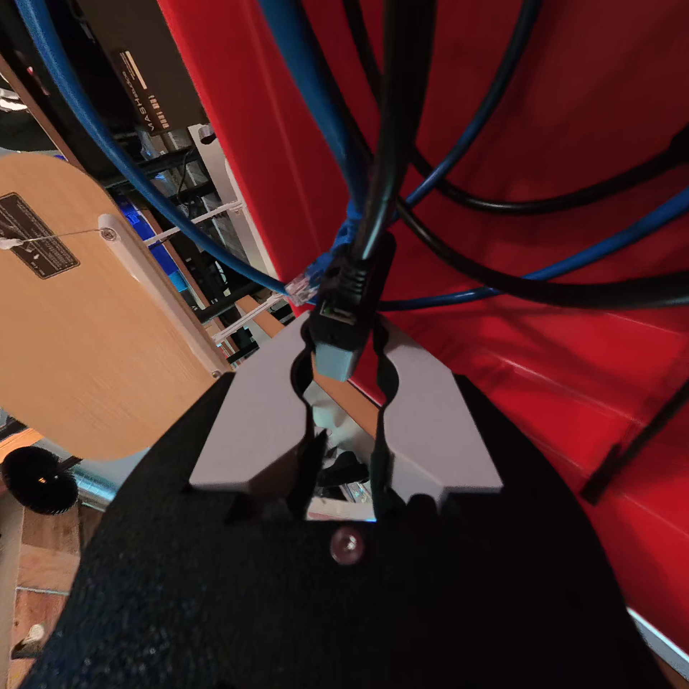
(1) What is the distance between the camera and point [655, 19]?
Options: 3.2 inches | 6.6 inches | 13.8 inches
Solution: 3.2 inches
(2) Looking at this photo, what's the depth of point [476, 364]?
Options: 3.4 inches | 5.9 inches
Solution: 5.9 inches
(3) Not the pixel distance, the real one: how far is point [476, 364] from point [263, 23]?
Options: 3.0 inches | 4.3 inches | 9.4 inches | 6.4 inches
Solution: 6.4 inches
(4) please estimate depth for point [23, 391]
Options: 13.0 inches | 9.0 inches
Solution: 13.0 inches
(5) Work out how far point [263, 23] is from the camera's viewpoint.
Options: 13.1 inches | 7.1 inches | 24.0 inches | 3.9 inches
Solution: 3.9 inches
